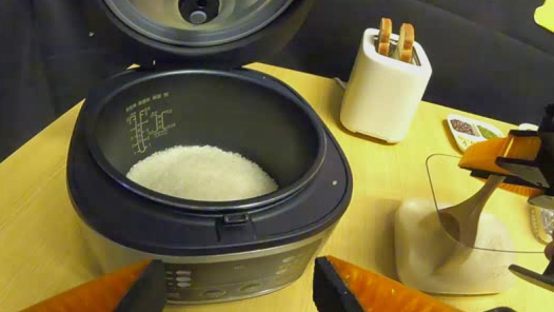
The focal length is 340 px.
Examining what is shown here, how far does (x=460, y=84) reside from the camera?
815 mm

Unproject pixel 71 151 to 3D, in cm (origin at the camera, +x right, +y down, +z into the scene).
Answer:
(-15.8, 0.0, 22.7)

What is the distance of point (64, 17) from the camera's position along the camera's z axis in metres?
0.731

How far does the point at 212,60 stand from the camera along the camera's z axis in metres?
0.359

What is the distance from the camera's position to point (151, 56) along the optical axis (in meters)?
0.333

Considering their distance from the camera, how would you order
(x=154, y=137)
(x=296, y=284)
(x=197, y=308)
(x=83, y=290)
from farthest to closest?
1. (x=154, y=137)
2. (x=296, y=284)
3. (x=197, y=308)
4. (x=83, y=290)

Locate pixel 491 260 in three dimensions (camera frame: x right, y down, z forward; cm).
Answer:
(28.3, 16.6, 36.0)

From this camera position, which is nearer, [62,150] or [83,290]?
[83,290]

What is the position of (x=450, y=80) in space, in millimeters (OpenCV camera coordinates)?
(479, -214, 814)

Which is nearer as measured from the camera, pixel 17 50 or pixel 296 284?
pixel 296 284

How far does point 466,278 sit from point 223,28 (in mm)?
436

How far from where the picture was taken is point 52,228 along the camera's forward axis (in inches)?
12.54

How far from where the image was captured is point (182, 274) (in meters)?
0.221

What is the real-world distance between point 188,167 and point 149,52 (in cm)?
15.3

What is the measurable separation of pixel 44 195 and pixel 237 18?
343 millimetres

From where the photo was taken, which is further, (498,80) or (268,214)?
(498,80)

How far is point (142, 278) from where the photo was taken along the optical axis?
12.1cm

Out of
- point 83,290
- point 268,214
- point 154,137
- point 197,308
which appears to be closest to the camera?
point 83,290

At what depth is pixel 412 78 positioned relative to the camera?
1.680ft

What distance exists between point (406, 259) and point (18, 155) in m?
0.539

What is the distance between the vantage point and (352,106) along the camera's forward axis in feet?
1.940

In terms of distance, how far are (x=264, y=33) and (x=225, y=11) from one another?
5.3cm

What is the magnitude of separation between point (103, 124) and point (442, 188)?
0.522 meters
